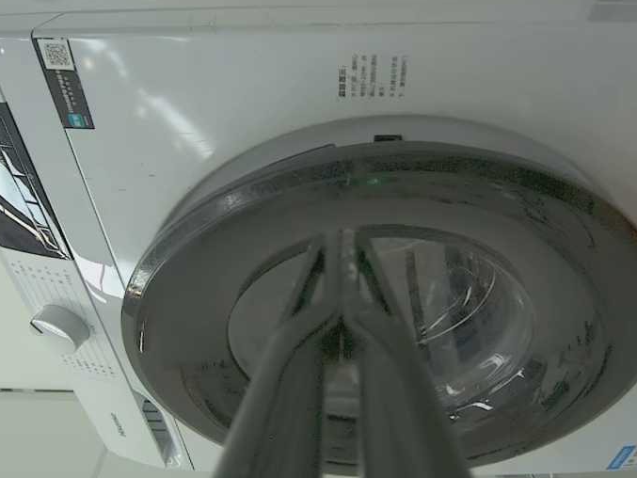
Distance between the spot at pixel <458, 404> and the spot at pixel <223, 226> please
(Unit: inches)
Approximately 14.8 in

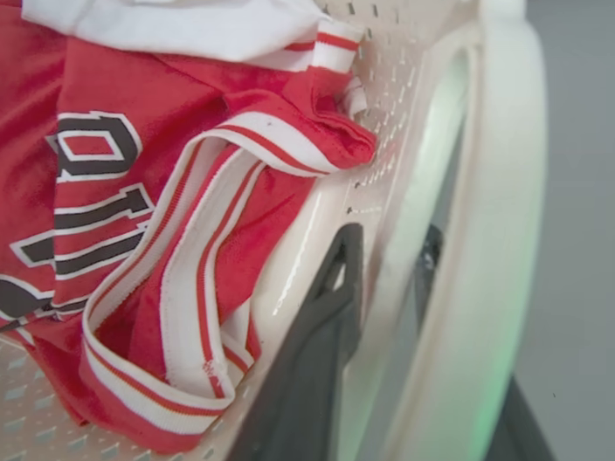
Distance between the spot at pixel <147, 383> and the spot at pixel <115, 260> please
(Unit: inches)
Approximately 2.2 in

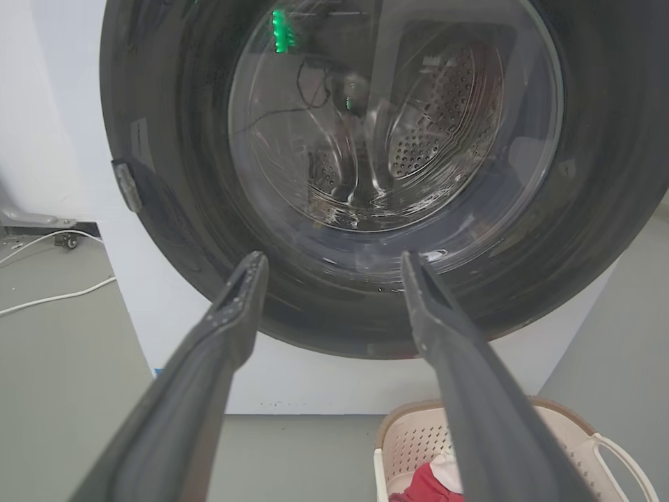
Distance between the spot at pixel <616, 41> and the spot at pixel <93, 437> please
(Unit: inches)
Approximately 33.8 in

